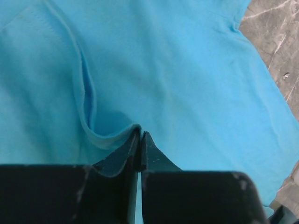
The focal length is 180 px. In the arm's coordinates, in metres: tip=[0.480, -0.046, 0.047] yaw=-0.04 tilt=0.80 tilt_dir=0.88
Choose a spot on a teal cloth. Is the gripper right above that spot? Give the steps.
Teal cloth: at (112, 137)
Going straight down, the gripper lands at: (126, 124)
Error right in the picture ≈ -0.018 m
Error up in the picture ≈ -0.007 m
Picture right, in the arm's axes = (cos(yaw), sin(yaw)) = (cos(-0.04), sin(-0.04)) = (0.999, -0.040)
Picture up, in the arm's axes = (-sin(yaw), cos(yaw)) = (0.040, 0.999)
Move = error right * picture right + error up * picture up = -0.018 * (0.999, -0.040) + (-0.007) * (0.040, 0.999) = (-0.018, -0.006) m
Target = tip + move = (0.480, -0.046) + (-0.018, -0.006) = (0.462, -0.052) m
Length of the move = sqrt((-0.018)^2 + (-0.006)^2) = 0.019 m
Lined up (within 0.02 m)? 0.019 < 0.02, so yes
